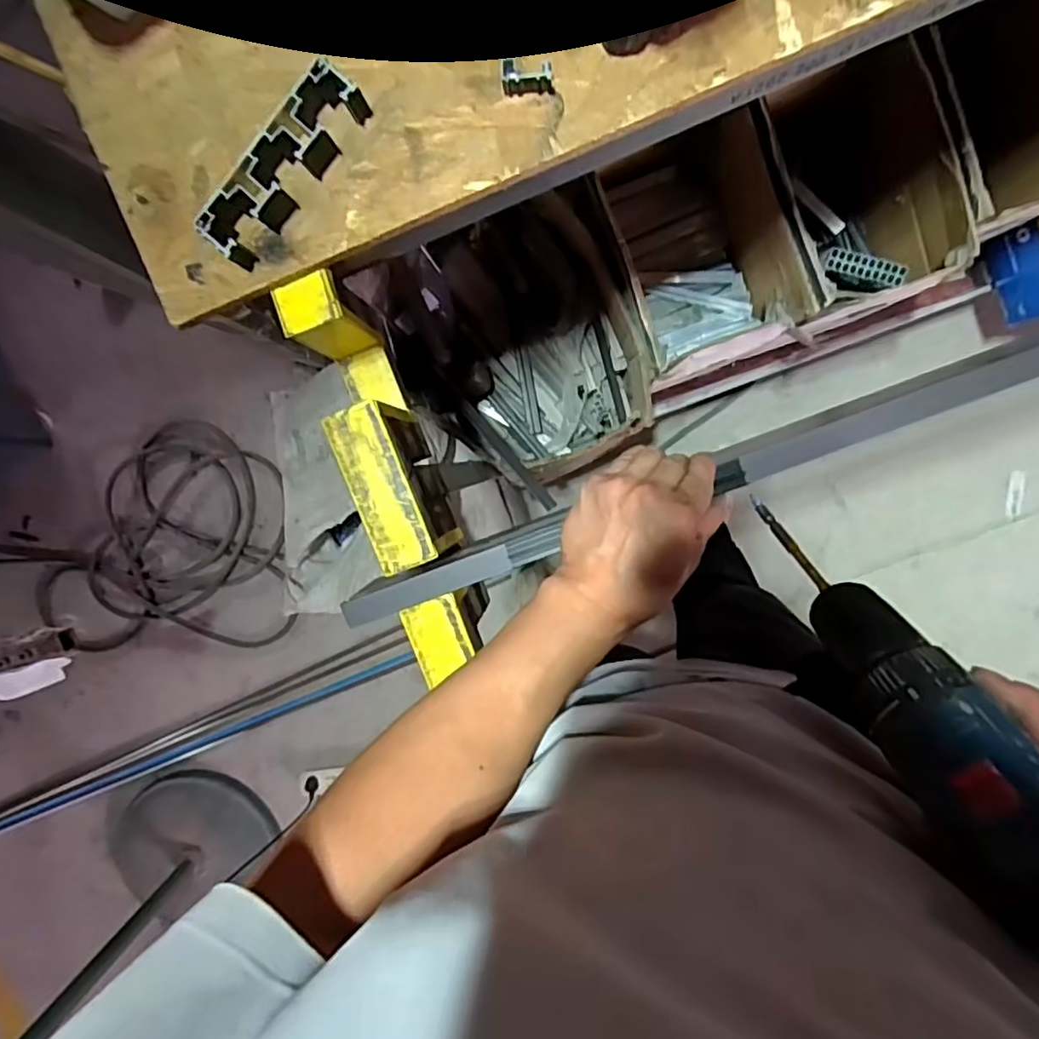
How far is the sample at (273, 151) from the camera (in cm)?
40.4
